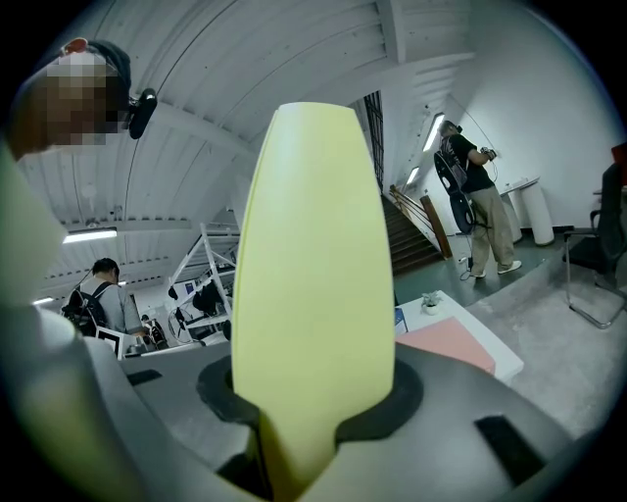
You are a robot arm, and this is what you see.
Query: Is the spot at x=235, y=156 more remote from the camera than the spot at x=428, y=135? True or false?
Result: false
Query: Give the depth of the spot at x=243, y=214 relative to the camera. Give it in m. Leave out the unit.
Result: 1.60
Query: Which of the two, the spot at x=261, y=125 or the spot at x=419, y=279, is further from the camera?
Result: spot at x=419, y=279
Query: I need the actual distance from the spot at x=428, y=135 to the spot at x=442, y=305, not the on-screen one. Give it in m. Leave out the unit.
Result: 3.07
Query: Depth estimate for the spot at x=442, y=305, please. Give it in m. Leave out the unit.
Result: 0.50
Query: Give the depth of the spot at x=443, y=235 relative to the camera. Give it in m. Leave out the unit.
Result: 2.20
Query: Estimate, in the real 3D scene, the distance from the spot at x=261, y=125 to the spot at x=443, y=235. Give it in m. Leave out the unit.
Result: 3.29
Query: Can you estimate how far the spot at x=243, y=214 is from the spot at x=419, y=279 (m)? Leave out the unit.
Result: 3.08
